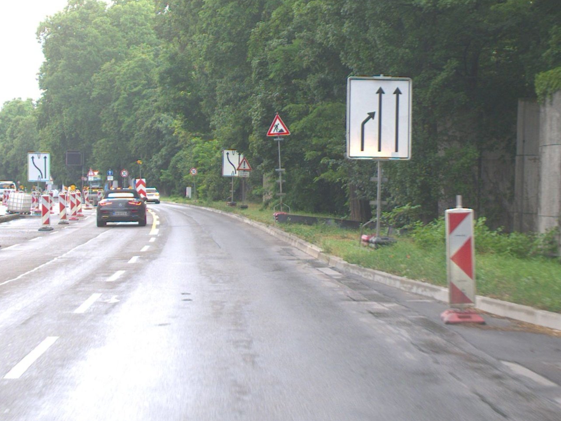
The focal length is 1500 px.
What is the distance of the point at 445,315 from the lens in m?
17.6

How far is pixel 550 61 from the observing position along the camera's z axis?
37191 mm

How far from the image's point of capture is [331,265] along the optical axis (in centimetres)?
2793

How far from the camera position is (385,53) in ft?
122

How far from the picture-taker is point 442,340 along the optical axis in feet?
48.5

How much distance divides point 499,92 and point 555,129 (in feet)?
36.1

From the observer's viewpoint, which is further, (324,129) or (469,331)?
(324,129)

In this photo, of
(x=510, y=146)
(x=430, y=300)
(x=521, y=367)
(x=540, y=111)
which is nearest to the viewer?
(x=521, y=367)

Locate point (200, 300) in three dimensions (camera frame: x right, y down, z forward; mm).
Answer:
(-1046, 1166, 19657)

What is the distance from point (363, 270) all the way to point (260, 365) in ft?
45.5

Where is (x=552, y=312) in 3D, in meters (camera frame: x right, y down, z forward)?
(2.96, 1.09, 16.44)

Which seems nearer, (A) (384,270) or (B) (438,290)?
(B) (438,290)

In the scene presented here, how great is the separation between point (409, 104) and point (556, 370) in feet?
56.9

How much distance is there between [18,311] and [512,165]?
28.4m

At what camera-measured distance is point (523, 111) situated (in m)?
42.6

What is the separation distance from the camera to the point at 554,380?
12.1 metres

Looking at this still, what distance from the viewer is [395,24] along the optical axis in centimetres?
3697

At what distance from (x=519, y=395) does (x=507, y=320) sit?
5999 mm

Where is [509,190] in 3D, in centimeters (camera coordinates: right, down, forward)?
(670, -59, 4429)

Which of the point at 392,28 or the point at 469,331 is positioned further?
the point at 392,28

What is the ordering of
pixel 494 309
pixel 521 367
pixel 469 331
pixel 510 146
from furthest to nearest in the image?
1. pixel 510 146
2. pixel 494 309
3. pixel 469 331
4. pixel 521 367

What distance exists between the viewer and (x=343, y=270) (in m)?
26.4

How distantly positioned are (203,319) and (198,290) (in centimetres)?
464
